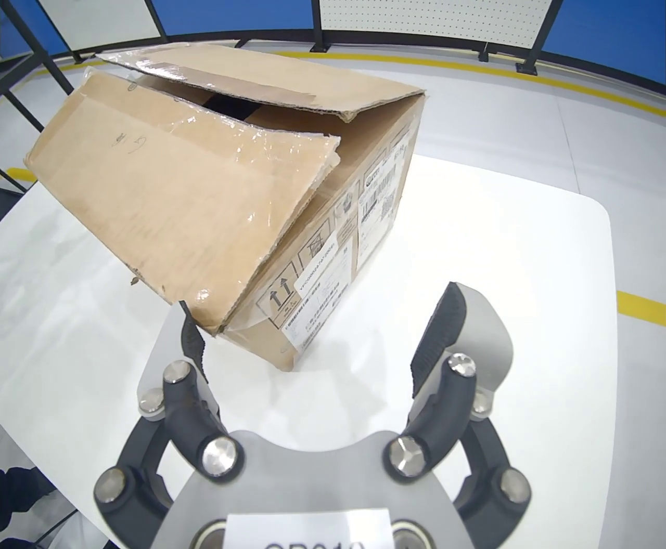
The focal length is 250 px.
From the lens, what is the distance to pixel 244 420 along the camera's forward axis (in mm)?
245

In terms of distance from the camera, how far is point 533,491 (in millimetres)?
204

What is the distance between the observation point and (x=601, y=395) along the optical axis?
0.766 ft

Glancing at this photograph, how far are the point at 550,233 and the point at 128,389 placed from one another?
548mm

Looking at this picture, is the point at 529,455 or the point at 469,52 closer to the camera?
the point at 529,455

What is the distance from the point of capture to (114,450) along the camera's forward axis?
0.239 m

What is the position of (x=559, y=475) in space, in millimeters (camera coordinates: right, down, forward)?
(205, 186, 207)

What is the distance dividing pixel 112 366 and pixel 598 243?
623 mm

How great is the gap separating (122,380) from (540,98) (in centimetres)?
231.3

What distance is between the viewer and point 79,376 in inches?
10.94

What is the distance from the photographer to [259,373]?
0.268 meters

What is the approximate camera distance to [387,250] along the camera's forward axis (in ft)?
1.072

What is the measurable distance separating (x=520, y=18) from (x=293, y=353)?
2.419 m

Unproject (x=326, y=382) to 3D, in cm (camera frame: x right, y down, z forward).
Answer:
(-0.5, 11.7, 25.9)

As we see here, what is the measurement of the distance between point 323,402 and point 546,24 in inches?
97.35

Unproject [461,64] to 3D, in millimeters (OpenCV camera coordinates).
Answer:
(929, -1464, 1708)

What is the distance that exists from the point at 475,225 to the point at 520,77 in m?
2.089

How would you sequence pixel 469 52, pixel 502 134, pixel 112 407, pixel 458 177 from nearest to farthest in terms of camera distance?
pixel 112 407, pixel 458 177, pixel 502 134, pixel 469 52

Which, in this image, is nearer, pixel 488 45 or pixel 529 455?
pixel 529 455

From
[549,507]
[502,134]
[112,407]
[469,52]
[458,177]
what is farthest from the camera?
[469,52]

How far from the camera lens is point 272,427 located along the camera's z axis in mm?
240

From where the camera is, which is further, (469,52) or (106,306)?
(469,52)

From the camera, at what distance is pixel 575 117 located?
1391 mm
